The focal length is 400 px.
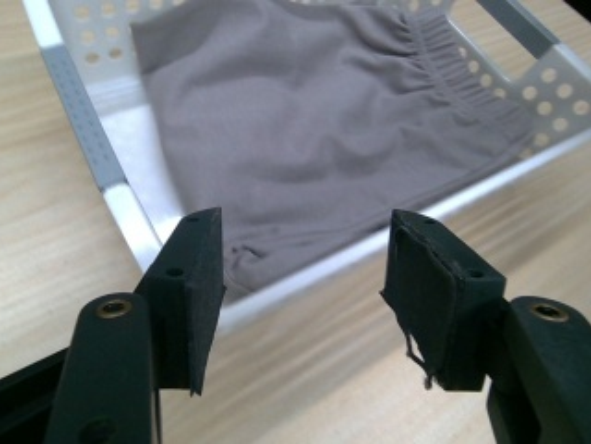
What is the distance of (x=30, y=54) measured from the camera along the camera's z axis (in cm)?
26.8

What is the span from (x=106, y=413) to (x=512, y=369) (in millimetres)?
65

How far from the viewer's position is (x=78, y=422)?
0.05m

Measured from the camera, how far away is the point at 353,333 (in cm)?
23.0

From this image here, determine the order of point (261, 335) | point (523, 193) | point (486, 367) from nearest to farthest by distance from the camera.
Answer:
1. point (486, 367)
2. point (261, 335)
3. point (523, 193)

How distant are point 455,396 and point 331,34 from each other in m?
0.26

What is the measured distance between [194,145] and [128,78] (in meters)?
0.08

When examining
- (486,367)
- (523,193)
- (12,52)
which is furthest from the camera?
(523,193)

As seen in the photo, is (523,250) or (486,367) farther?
(523,250)

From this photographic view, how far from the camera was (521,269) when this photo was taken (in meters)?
0.28

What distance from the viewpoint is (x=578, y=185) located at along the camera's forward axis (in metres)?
0.34

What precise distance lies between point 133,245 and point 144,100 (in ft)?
0.55

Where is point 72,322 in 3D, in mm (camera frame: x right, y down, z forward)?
(-113, 51, 196)

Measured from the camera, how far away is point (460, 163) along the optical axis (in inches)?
11.06

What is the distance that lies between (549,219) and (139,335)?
331 mm

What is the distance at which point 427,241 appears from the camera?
8.9 cm

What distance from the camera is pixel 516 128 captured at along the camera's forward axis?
0.29 metres

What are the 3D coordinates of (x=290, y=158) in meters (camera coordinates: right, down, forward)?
(-0.003, -0.039, 0.249)

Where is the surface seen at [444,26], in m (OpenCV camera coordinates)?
(0.119, -0.157, 0.329)

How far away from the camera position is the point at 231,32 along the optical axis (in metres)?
0.27

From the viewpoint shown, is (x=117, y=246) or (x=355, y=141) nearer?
(x=117, y=246)

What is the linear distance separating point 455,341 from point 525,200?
280 millimetres
